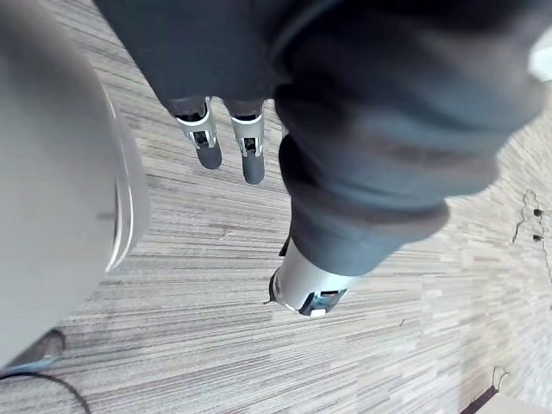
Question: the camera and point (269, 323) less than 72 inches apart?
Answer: yes

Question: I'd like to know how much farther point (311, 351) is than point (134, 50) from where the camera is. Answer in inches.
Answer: 30.6 inches

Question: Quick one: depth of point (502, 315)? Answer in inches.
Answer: 76.4 inches

